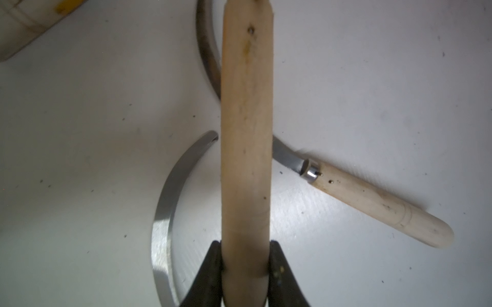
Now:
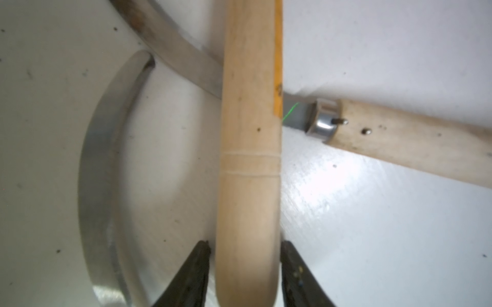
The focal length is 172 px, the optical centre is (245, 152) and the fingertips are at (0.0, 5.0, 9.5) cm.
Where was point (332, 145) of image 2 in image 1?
[313, 185]
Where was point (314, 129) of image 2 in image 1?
[305, 175]
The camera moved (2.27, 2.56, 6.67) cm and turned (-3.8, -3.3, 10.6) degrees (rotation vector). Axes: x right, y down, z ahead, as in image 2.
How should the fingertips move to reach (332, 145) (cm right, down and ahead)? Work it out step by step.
Match in image 1: (313, 185)
Lens distortion: small, but non-square pixels can throw off triangulation
Depth by eye ≈ 7.7 cm
Right of the camera = (x − centre x) × depth / focal length = (332 − 245) × 7.7 / 172 = 3.9 cm
Down from the camera = (y − centre y) × depth / focal length = (145 − 152) × 7.7 / 172 = -0.3 cm
Offset = (right, down, depth) − fingertips = (3.9, -0.3, 7.7) − (0.0, 5.0, 9.5) = (3.9, -5.3, -1.8) cm
Would closing now pinch that exact spot? no
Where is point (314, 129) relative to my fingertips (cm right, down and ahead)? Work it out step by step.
Match in image 1: (305, 175)
Lens distortion: small, but non-square pixels can throw off triangulation
Depth by eye ≈ 7.6 cm
Right of the camera = (x − centre x) × depth / focal length = (314 − 245) × 7.6 / 172 = 3.0 cm
Down from the camera = (y − centre y) × depth / focal length = (129 − 152) × 7.6 / 172 = -1.0 cm
Offset = (right, down, depth) − fingertips = (3.0, -1.0, 7.6) − (0.0, 5.0, 9.5) = (3.0, -6.0, -1.9) cm
Would closing now pinch that exact spot? no
